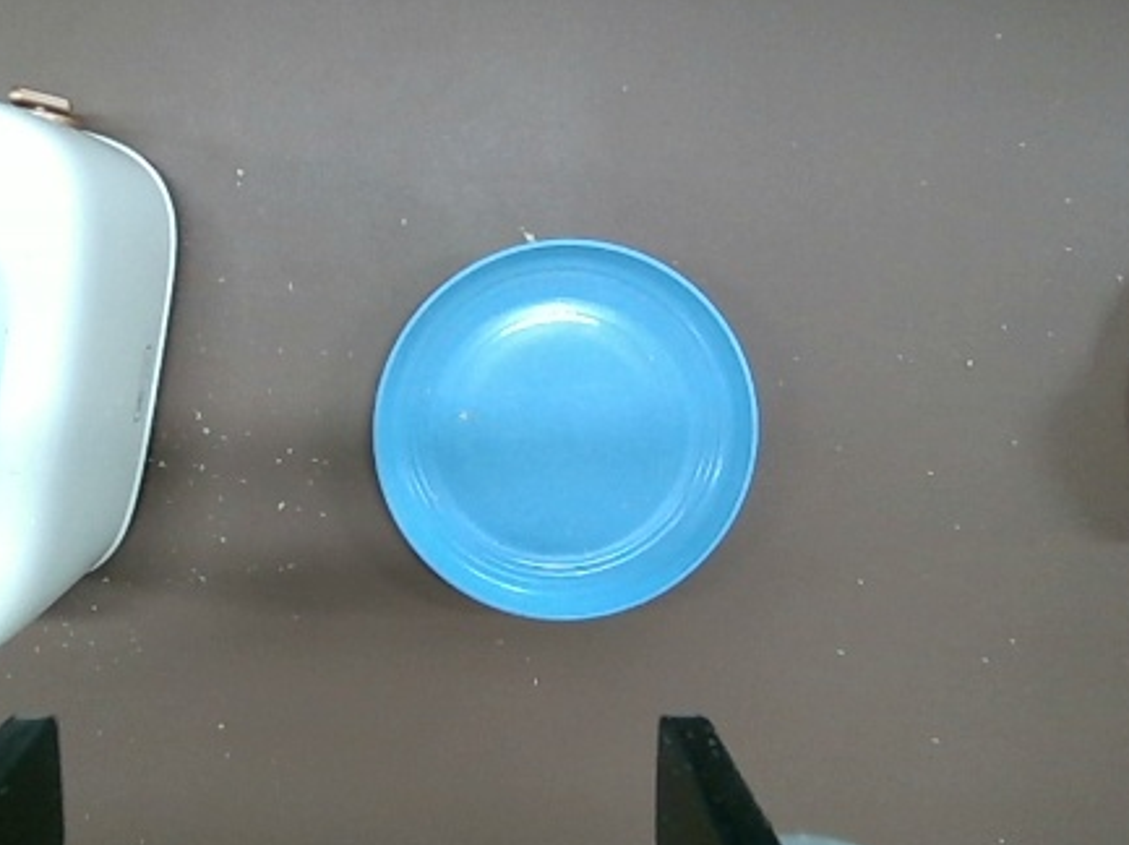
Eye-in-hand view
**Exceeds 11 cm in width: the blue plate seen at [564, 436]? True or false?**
true

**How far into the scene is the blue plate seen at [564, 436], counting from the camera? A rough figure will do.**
The camera is 54 cm from the blue plate seen at [564, 436].

